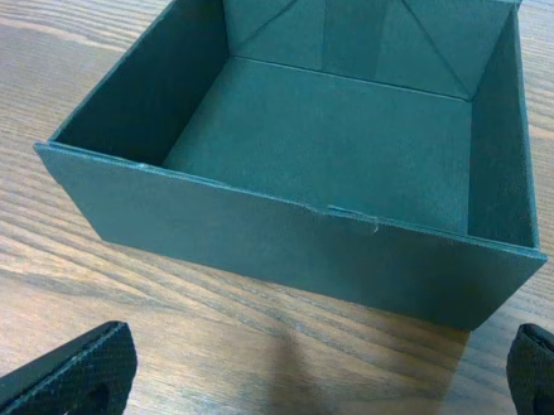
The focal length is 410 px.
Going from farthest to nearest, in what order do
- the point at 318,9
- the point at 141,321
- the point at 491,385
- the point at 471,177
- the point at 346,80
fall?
the point at 346,80 → the point at 318,9 → the point at 471,177 → the point at 141,321 → the point at 491,385

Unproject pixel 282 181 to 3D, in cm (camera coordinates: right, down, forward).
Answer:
(0.4, -1.7, 25.7)

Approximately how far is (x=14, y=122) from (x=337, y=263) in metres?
0.254

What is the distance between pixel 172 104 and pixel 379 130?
0.137 meters

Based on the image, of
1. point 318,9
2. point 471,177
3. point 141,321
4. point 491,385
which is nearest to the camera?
point 491,385

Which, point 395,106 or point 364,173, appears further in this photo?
point 395,106

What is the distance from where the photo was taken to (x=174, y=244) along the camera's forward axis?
212 mm

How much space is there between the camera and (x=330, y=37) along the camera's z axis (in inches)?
11.33

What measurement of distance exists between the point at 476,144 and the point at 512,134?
69mm

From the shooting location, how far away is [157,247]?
224 mm

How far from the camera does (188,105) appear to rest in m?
0.280

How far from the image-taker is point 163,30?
0.758 feet

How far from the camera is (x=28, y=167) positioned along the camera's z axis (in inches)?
10.83

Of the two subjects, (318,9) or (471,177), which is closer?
(471,177)

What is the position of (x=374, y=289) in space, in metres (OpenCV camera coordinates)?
(0.046, 0.038, 0.188)

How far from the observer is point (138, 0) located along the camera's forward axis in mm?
387

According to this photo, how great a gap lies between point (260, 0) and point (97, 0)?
19.1 centimetres

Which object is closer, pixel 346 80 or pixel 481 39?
pixel 481 39

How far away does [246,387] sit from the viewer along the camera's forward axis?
0.629 ft

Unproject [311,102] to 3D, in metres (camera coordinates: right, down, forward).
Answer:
(0.025, -0.076, 0.296)

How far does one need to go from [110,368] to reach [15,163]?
0.236 metres

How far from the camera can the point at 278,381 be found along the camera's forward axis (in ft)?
0.630

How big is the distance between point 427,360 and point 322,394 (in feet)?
0.174
